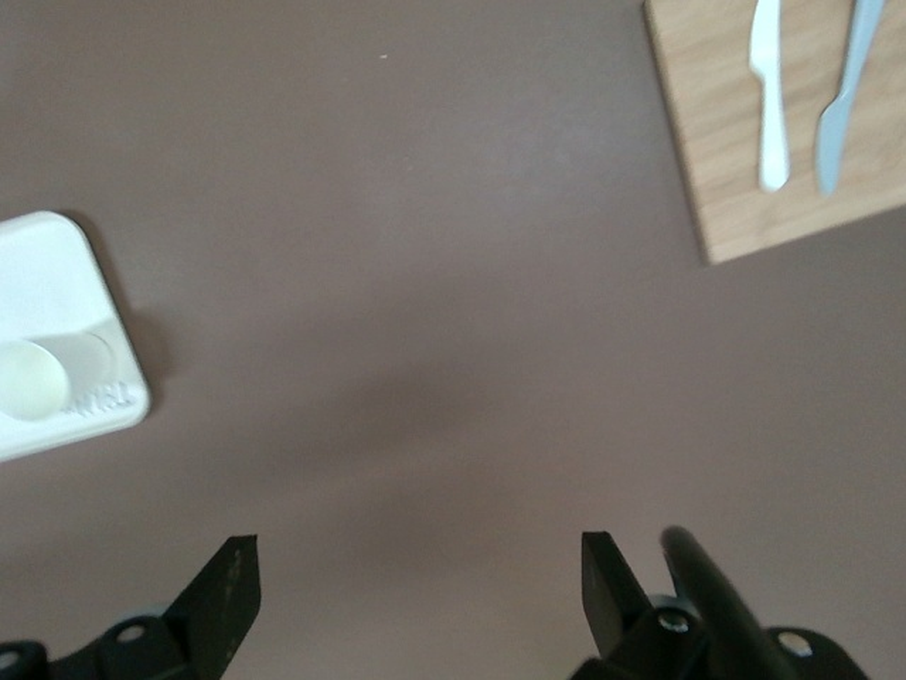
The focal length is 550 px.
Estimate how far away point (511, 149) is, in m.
0.501
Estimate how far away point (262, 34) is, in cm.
48.5
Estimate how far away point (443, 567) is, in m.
0.596
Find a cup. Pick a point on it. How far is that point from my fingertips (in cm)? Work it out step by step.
Where the fingertips would meet: at (420, 541), depth ≈ 16.4 cm
Cup: at (48, 371), depth ≈ 48.1 cm
Forward = object depth − fingertip depth = 48.1 − 16.4 = 31.7 cm
Right of the fingertips ≈ -35.0 cm
Down from the fingertips ≈ -3.3 cm
Straight-line distance = √(forward² + right² + down²) = √(31.7² + (-35.0)² + (-3.3)²) = 47.3 cm
